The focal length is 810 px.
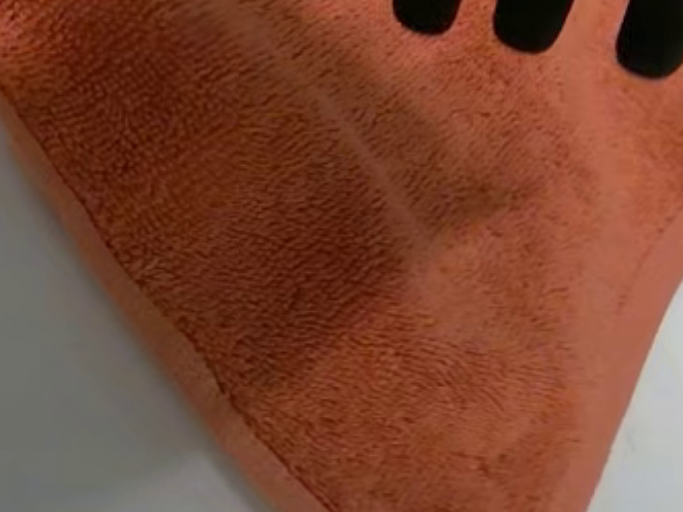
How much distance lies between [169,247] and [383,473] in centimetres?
6.3

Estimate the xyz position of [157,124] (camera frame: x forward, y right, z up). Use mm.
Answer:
(169, -39, 28)

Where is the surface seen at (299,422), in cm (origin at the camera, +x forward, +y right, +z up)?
(16.0, -0.8, -3.3)

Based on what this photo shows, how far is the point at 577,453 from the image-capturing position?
0.191 metres

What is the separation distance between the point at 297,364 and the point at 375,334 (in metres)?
0.020

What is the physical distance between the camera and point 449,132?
0.206 metres

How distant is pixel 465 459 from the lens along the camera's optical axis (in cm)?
17.6

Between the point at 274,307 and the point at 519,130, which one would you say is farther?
the point at 519,130

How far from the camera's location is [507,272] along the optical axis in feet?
0.659

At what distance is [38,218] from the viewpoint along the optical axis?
149 mm

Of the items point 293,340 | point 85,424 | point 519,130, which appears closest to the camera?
point 85,424

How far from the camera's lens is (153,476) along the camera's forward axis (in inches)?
5.57

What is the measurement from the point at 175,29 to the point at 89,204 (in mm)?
46

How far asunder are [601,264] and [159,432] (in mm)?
130

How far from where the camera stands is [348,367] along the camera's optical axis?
6.70 inches

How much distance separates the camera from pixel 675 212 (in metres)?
0.243

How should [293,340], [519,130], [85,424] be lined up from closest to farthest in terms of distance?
[85,424], [293,340], [519,130]

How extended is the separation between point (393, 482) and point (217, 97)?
0.090 meters

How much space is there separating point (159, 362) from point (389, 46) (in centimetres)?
10.2

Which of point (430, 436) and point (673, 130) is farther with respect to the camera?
point (673, 130)

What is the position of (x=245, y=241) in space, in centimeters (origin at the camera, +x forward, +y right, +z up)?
(16.8, -2.0, 0.3)

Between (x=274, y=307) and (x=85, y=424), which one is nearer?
(x=85, y=424)

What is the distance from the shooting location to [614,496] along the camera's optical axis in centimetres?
20.2
